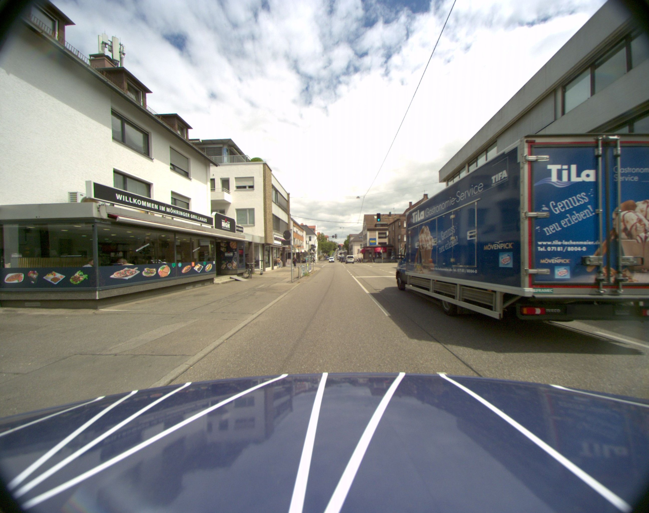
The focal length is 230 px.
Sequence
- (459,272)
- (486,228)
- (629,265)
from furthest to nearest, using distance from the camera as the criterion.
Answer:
(459,272) → (486,228) → (629,265)

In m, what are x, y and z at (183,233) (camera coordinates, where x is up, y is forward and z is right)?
(1.08, 9.73, -6.05)

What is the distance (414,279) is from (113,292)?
31.2 ft

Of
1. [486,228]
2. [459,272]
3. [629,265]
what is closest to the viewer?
[629,265]

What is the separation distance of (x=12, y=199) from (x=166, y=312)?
18.6 feet

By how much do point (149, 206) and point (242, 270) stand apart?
8.44 meters

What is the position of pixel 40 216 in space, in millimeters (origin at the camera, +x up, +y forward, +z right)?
(1211, 6431, -8037)

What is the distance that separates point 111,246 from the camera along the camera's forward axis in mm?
15334

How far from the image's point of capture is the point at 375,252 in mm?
55959

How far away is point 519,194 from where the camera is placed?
11.0 feet

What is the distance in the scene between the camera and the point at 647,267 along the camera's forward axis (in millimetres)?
2439

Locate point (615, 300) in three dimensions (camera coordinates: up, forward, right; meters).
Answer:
(-0.44, 2.38, 3.03)

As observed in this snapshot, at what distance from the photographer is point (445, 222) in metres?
5.52

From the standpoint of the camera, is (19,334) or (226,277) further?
(226,277)

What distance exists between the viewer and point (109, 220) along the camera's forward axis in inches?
272

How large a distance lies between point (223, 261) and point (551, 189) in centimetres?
1636

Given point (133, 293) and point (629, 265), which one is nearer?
point (629, 265)

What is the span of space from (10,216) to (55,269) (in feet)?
6.18

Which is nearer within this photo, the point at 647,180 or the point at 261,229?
the point at 647,180

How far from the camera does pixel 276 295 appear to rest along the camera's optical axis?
32.9ft

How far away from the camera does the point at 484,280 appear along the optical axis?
413 cm

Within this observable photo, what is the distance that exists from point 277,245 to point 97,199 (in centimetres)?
2069

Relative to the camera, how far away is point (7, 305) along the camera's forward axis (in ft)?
21.9
